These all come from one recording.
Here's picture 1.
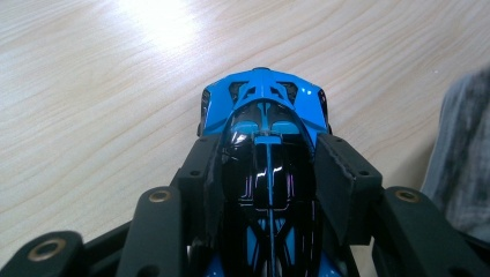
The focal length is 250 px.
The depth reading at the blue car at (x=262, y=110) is 4.7 inches.
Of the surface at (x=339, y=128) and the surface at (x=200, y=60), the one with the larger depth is the surface at (x=200, y=60).
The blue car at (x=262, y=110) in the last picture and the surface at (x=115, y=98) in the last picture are 4.0 inches apart.
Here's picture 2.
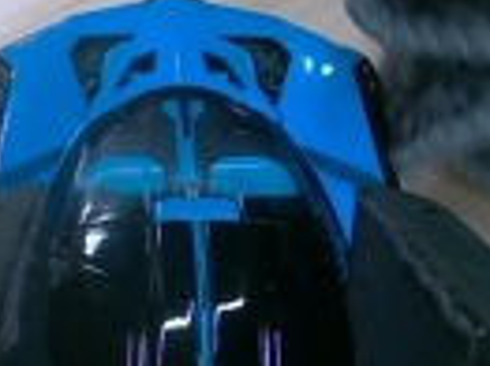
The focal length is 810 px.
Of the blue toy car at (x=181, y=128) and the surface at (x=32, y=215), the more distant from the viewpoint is the blue toy car at (x=181, y=128).
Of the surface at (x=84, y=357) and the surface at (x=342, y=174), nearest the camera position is the surface at (x=84, y=357).
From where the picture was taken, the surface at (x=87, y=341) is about 3.5 inches away.
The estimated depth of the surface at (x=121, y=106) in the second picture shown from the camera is 4.7 inches.
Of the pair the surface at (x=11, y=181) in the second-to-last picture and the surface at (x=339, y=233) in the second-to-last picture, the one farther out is the surface at (x=11, y=181) in the second-to-last picture.
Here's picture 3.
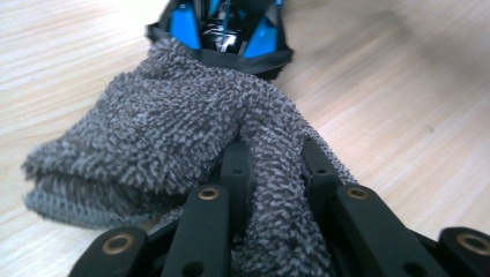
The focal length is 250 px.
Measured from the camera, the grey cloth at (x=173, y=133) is 3.0 inches away.
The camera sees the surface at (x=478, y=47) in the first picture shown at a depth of 7.5 inches.
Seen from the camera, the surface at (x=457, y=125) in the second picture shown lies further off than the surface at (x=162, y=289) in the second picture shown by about 1.7 inches.
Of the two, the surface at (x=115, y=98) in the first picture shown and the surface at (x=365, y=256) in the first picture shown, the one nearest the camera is the surface at (x=365, y=256) in the first picture shown.
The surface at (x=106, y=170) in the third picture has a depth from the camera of 2.7 inches.
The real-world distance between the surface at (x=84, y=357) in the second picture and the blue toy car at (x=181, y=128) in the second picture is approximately 1.6 inches.
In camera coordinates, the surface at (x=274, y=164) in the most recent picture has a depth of 3.0 inches.
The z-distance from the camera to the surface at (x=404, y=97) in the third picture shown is 6.5 inches.
